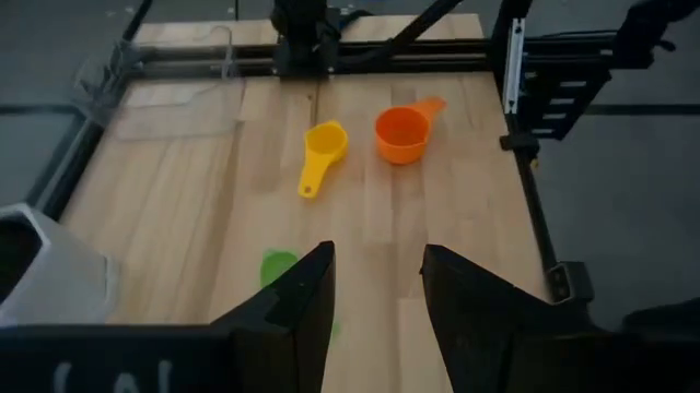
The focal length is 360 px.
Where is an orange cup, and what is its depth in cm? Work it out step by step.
Position in the image: (405, 121)
Opposite edges: (380, 114), (428, 136)
Span in the image = sqrt((428 - 380)^2 + (136 - 114)^2) = 53 px
Real span ≈ 8.4 cm
Depth = focal length * real span / span in the image = 360 * 8.4 / 53 = 57.1 cm
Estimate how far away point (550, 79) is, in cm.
68.4
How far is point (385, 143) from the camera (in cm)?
54.8
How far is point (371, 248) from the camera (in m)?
0.505
